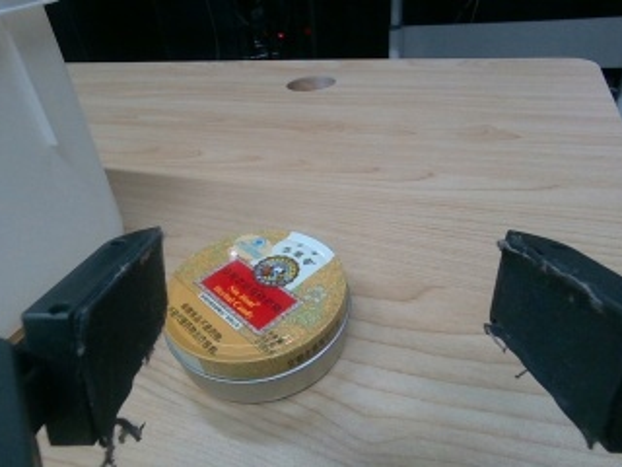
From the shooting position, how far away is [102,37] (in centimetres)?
161.2

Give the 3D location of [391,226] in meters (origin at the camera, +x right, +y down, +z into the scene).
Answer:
(0.042, -0.004, 0.223)

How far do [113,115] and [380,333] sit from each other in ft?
1.204

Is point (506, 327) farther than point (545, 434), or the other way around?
point (545, 434)

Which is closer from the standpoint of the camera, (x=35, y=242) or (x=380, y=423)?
(x=380, y=423)

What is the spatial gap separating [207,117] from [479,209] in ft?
0.834

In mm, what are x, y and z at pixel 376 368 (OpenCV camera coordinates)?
(23, 49, 155)

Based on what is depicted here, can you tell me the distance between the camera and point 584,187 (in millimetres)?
238

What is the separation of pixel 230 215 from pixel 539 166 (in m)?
0.187

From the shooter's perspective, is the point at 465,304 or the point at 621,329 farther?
the point at 465,304

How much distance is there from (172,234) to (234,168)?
7.8cm

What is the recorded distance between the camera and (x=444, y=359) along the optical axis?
15.6 cm

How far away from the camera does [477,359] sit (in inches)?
6.09

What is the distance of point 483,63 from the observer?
432mm

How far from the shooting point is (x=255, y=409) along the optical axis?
0.474 feet

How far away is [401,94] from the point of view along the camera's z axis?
380 millimetres

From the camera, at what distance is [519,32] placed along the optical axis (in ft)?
3.939

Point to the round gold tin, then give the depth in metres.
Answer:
[259, 314], 0.148 metres
